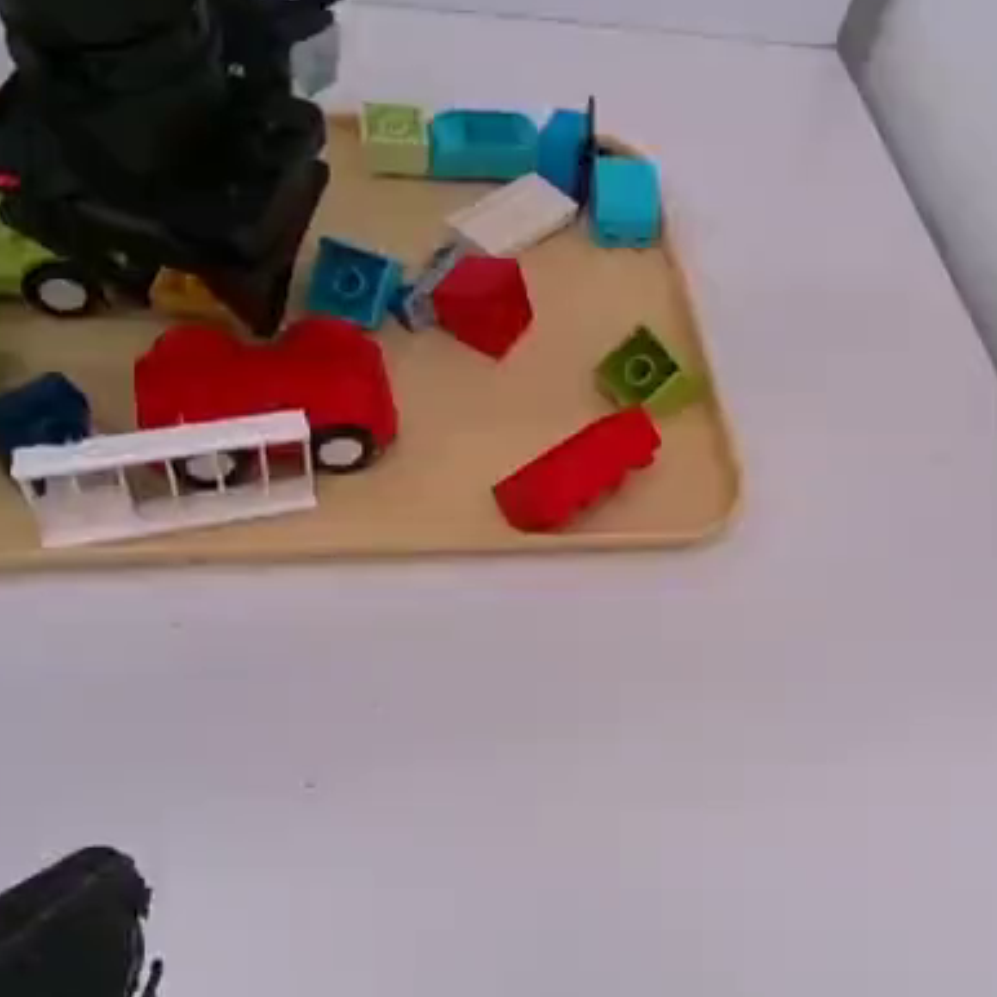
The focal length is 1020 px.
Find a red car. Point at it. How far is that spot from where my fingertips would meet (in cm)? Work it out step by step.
Where the fingertips would meet: at (630, 900), depth ≈ 9.5 cm
Red car: at (318, 368), depth ≈ 40.0 cm
Ahead = object depth - fingertip depth = 40.0 - 9.5 = 30.5 cm
Right of the fingertips ≈ -12.1 cm
Down from the fingertips ≈ -9.8 cm
Distance = √(ahead² + right² + down²) = √(30.5² + (-12.1)² + (-9.8)²) = 34.2 cm
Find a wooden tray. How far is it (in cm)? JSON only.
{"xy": [479, 414], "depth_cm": 44.0}
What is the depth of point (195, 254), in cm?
33.8
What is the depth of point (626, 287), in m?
0.506
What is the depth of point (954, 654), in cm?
42.3
